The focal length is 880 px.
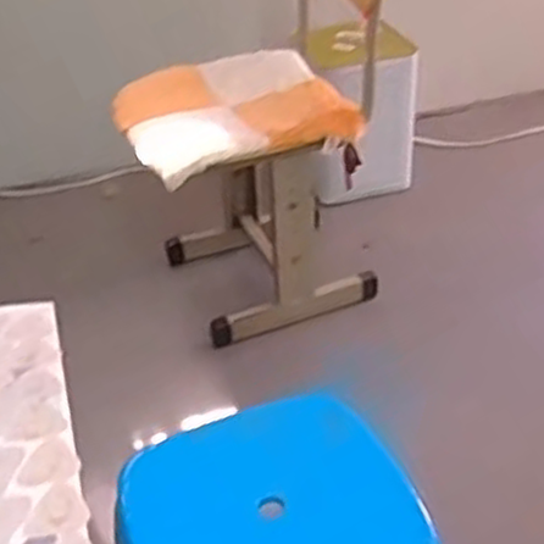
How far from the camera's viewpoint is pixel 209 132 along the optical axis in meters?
1.47

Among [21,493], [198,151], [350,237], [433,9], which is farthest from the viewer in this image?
[433,9]

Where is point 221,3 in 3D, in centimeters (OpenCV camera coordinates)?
(-13.1, -69.5, 229.0)

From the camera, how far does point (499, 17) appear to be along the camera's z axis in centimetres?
235.1

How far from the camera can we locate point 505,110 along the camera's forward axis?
2.33m

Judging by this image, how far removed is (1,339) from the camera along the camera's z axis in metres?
1.03

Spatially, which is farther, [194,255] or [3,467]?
[194,255]

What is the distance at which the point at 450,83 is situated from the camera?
2.36 m

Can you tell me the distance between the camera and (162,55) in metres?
2.32

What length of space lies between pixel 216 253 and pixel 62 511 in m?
1.16

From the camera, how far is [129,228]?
2.27 meters

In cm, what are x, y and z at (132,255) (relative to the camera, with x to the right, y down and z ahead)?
(-36.0, -4.2, 227.8)

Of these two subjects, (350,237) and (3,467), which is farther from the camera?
(350,237)

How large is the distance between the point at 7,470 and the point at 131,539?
5.62 inches

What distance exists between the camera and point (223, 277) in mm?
1953

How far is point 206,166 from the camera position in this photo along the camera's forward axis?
4.867ft

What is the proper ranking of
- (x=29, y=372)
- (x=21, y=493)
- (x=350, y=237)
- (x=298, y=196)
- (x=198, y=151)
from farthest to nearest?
(x=350, y=237) > (x=298, y=196) > (x=198, y=151) > (x=29, y=372) > (x=21, y=493)

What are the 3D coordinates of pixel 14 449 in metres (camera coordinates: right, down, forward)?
(-0.259, 0.178, 0.887)

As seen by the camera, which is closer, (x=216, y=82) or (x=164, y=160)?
(x=164, y=160)

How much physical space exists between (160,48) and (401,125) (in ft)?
2.25

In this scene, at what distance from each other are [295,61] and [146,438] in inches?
30.13

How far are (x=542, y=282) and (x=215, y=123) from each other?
3.227 ft

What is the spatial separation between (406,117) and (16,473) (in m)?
1.43
